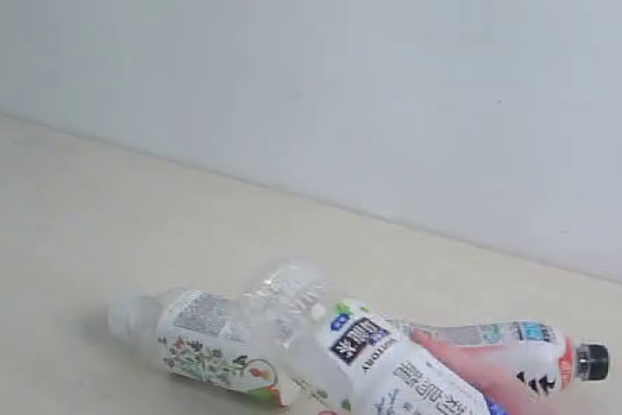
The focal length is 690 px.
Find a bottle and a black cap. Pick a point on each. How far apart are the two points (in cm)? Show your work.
Bottle: at (323, 336), depth: about 34.3 cm
Black cap: at (600, 359), depth: about 57.1 cm
Difference across the image: about 20.2 cm
Depth difference = 57.1 - 34.3 = 22.8 cm
Total distance = sqrt(difference across the image^2 + depth difference^2) = sqrt(20.2^2 + 22.8^2) = 30.5 cm
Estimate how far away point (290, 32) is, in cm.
71.9
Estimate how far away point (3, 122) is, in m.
0.940
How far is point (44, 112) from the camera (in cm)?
92.7
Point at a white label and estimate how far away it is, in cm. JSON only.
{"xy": [201, 350], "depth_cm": 54.1}
